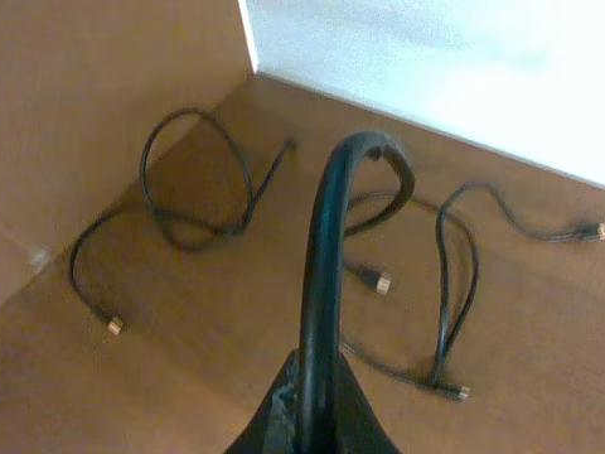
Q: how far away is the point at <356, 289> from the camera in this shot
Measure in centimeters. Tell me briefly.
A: The point at <356, 289> appears at a camera distance of 43.4 cm.
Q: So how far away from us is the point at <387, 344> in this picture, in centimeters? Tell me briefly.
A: The distance from the camera to the point at <387, 344> is 39.6 cm.
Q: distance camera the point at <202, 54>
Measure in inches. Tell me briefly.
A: Along the camera's viewing axis, the point at <202, 54> is 22.4 in out.
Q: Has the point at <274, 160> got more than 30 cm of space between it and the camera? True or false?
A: true
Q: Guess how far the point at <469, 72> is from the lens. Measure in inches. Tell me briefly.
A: The distance from the camera to the point at <469, 72> is 18.5 in.
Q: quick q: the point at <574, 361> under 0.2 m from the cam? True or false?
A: false
